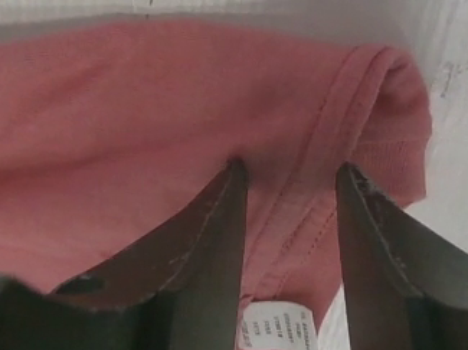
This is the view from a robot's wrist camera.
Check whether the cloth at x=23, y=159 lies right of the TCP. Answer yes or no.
No.
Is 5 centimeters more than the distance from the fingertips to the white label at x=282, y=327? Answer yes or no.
No.
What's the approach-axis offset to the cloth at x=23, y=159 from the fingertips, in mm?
Roughly 15 millimeters.
